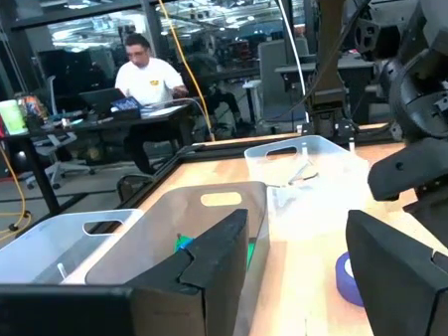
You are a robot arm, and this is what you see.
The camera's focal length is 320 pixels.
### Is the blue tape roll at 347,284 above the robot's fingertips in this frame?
No.

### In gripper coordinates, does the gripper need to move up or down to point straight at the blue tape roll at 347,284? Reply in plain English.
For pointing at the blue tape roll at 347,284, the required vertical shift in the tool frame is down.

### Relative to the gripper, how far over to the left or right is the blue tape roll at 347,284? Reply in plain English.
To be in line with the blue tape roll at 347,284, the fingertips should slide 6.9 cm to the right.

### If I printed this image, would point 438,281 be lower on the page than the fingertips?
Yes.

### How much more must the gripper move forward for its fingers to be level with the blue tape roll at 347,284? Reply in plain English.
The axial distance from the jaws to the blue tape roll at 347,284 is 16.3 cm.

